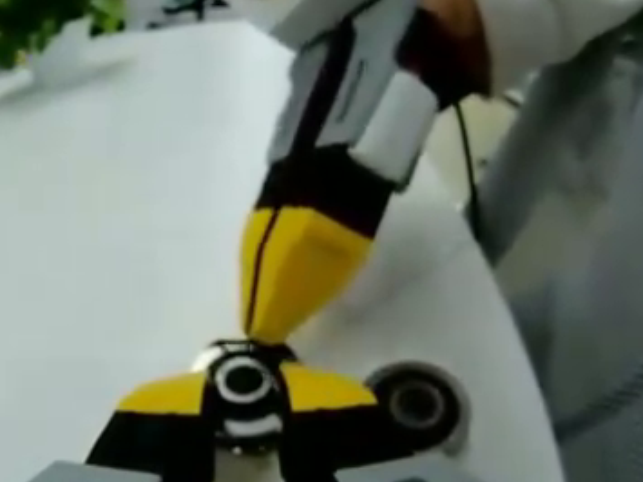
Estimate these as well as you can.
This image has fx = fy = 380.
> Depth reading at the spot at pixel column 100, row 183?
Roughly 265 millimetres.
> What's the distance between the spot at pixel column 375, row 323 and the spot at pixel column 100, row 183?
Roughly 233 millimetres.
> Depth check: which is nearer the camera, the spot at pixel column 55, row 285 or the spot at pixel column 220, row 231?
The spot at pixel column 55, row 285.
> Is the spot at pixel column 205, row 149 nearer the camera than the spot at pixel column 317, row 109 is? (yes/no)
No.
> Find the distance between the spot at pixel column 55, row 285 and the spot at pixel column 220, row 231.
Roughly 103 millimetres.
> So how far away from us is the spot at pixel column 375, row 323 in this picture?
Roughly 175 millimetres.
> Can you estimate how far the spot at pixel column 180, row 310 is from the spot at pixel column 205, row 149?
Roughly 192 millimetres.
